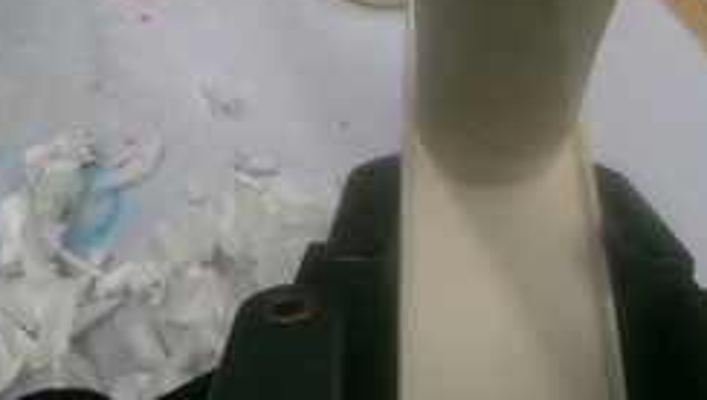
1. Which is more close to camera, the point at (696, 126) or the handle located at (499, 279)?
The handle located at (499, 279)
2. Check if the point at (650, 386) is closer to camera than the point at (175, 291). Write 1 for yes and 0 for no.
1
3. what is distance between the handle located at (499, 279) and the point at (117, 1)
About 0.253 m
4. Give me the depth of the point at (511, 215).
About 0.087 m
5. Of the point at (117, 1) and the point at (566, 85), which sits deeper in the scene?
The point at (117, 1)
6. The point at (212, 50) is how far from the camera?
About 0.279 m
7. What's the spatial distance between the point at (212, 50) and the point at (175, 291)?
About 0.116 m
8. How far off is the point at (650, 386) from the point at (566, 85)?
About 0.041 m
